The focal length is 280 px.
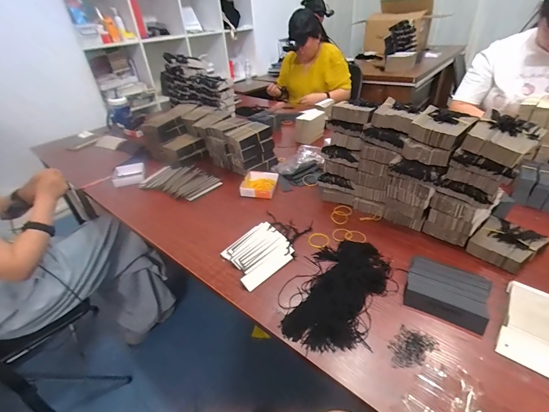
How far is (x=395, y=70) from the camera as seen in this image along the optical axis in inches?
79.62

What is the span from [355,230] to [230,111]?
2.988 feet

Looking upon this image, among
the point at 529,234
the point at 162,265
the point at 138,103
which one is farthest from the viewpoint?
the point at 138,103

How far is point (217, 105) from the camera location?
4.190 feet

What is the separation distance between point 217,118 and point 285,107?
747 millimetres

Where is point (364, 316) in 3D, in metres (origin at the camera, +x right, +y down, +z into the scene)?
(0.162, 0.200, 0.507)

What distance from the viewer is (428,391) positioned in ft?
1.328

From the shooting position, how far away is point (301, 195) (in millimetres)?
872

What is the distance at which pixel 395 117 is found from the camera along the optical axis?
2.110 feet

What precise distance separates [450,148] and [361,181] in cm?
22.9

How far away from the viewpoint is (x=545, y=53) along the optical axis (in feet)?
3.320

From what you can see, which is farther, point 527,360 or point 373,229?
point 373,229

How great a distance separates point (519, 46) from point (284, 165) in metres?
1.002

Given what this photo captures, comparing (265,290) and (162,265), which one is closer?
(265,290)

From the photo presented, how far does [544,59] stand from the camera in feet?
3.326

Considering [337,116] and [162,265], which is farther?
[162,265]

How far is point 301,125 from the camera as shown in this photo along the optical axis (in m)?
1.170

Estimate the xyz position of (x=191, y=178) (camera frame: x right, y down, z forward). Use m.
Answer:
(-0.276, -0.091, 0.935)

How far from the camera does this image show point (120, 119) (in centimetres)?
147.1

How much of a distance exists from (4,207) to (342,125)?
105.9 cm

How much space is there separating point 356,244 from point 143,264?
843 mm

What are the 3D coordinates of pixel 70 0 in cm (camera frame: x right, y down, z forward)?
(-118.3, -119.4, 163.5)

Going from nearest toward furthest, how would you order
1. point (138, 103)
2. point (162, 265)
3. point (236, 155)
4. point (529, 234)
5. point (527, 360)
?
point (527, 360) < point (529, 234) < point (236, 155) < point (162, 265) < point (138, 103)
